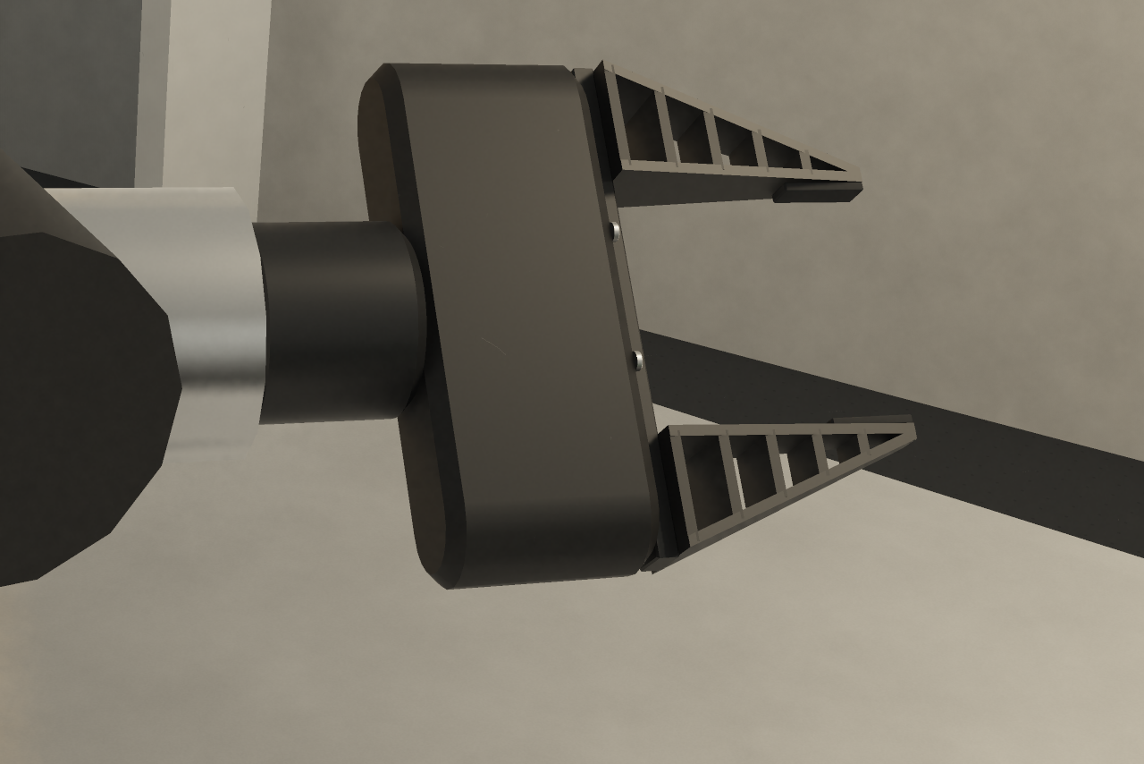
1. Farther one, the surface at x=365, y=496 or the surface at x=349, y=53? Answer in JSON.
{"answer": "surface at x=349, y=53"}
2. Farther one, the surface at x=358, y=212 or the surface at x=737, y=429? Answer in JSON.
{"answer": "surface at x=358, y=212"}
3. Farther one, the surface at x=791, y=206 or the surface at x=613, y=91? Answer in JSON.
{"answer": "surface at x=791, y=206"}
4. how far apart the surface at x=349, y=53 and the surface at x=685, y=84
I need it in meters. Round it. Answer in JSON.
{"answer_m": 0.4}
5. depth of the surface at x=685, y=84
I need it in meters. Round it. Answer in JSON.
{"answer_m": 2.6}
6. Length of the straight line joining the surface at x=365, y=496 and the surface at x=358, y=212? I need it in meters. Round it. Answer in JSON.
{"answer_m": 1.9}
